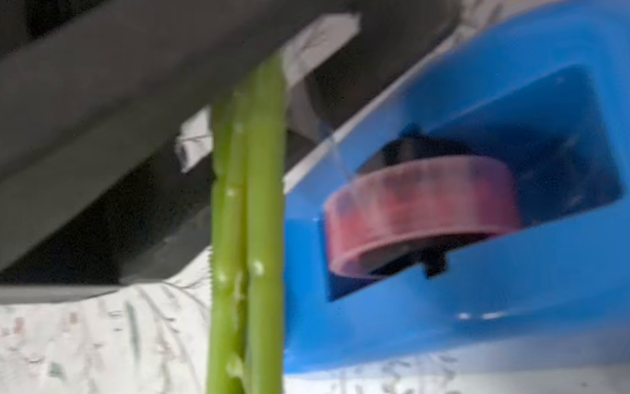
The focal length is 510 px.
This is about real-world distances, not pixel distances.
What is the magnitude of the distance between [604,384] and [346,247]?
69 millimetres

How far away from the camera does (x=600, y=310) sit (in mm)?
84

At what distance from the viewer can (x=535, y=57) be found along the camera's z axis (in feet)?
0.32

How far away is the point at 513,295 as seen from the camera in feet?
0.29

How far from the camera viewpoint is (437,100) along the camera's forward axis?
0.11 metres

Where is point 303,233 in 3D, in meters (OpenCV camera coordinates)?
(-0.004, 0.009, 0.132)

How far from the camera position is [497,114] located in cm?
10.4

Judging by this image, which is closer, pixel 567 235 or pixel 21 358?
pixel 567 235

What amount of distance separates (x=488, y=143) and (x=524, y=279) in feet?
0.10

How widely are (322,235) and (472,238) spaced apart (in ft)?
0.13

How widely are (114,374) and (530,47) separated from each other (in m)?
0.22

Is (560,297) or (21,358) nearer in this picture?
(560,297)

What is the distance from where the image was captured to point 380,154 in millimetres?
105

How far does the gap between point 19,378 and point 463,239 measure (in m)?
0.32

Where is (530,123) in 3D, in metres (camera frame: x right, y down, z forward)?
(0.041, -0.013, 0.108)

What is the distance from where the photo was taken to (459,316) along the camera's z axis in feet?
0.31

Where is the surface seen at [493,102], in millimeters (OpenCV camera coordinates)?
(32, -16, 101)

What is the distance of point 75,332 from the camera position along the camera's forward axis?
10.50 inches

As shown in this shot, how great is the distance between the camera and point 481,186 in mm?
97
